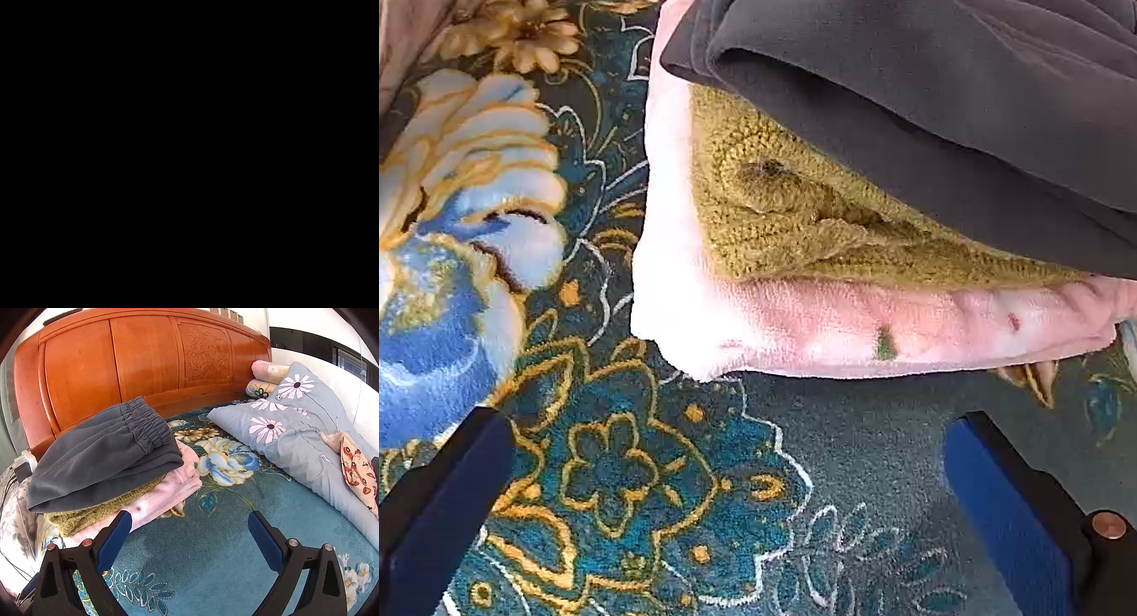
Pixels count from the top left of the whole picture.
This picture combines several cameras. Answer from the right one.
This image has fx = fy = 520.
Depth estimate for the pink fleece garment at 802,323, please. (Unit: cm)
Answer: 18.2
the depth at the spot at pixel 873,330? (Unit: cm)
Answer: 19.4
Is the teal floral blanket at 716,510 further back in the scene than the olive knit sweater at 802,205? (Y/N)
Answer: Y
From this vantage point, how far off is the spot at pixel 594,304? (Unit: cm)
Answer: 21.1
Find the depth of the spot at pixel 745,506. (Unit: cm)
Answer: 19.0
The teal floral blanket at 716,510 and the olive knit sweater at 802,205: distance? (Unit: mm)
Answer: 115
